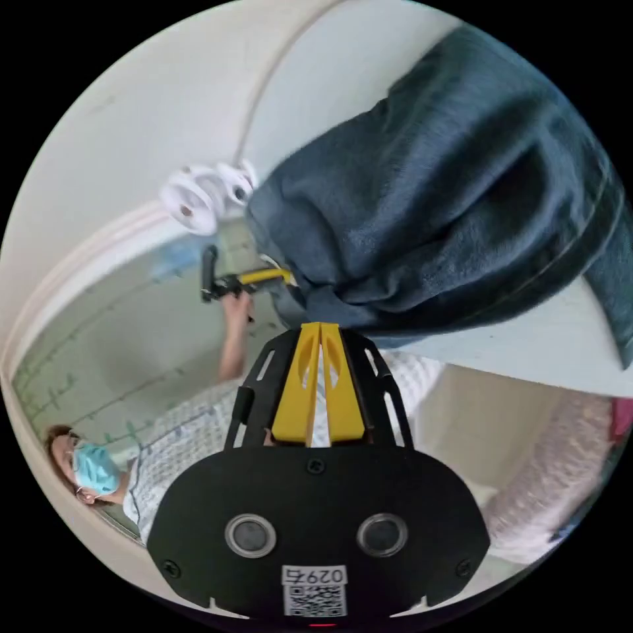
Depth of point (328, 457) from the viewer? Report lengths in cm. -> The depth is 4.6 centimetres.
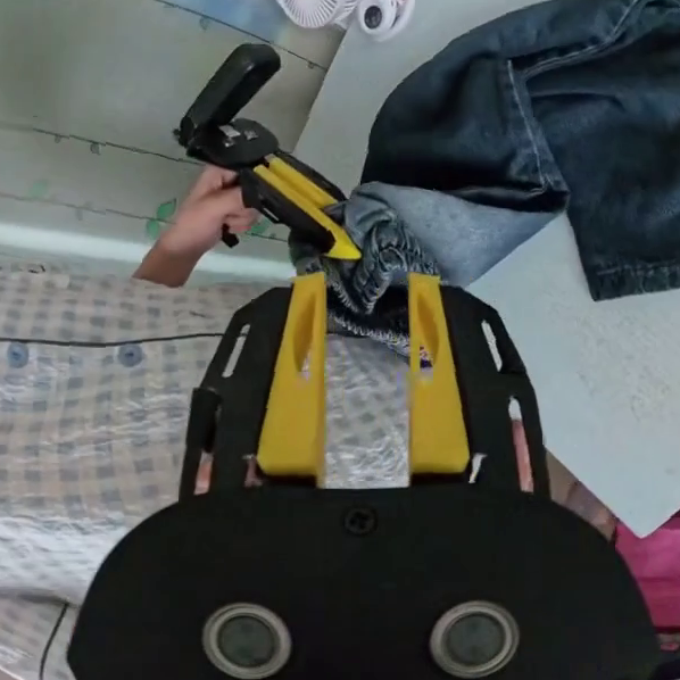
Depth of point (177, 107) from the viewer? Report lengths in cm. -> The depth is 58.0 centimetres.
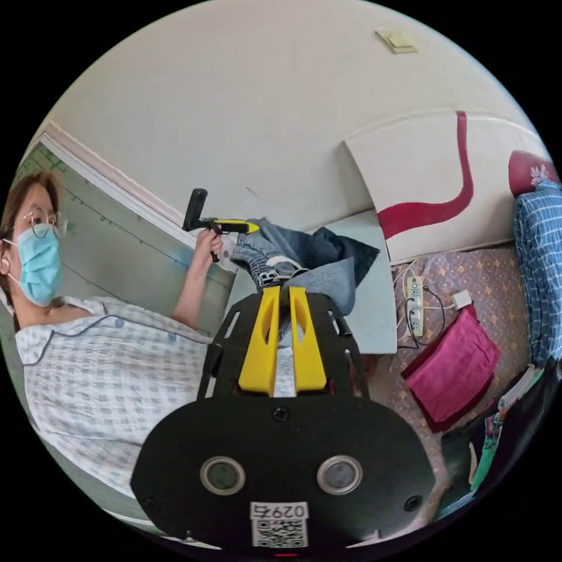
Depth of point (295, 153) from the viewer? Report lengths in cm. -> The depth is 52.2 centimetres.
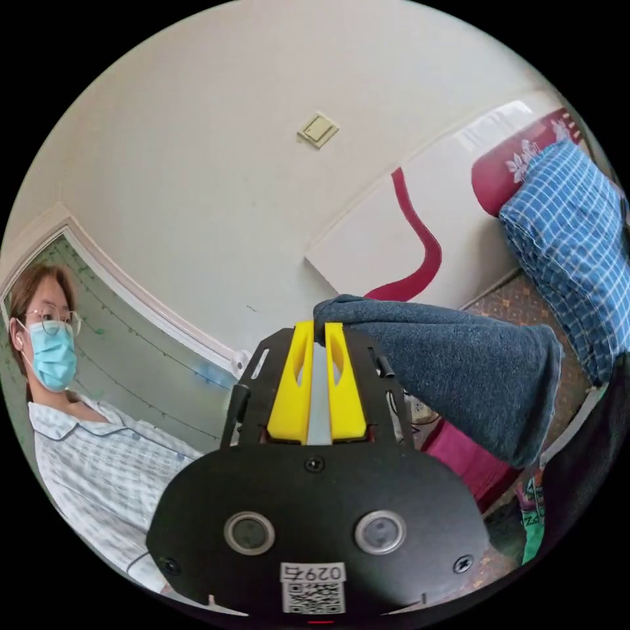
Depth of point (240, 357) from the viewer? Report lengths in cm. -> The depth is 161.3 centimetres.
